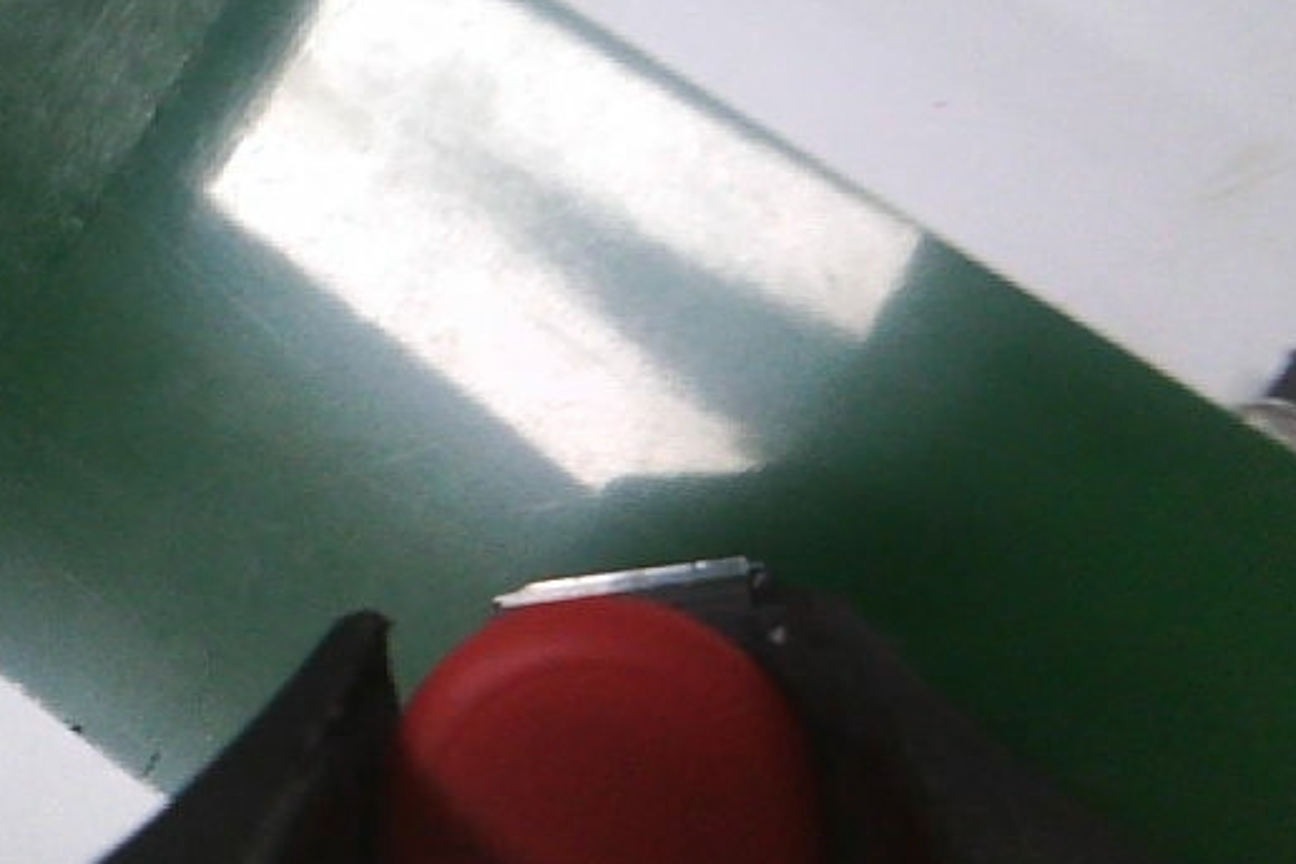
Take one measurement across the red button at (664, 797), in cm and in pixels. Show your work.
Actual size ≈ 3.0 cm
Edge pixels: (393, 797), (817, 797)
Size in pixels = 817 - 393 = 424 px
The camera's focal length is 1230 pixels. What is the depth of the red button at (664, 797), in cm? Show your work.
Distance = focal length × actual size / size in pixels = 1230 × 3.0 / 424 = 8.7 cm
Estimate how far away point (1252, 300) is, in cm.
26.2
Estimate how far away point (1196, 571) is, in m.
0.189
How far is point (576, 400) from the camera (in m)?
0.201
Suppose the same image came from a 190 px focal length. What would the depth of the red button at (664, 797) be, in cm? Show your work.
Distance = focal length × actual size / size in pixels = 190 × 3.0 / 424 = 1.3 cm
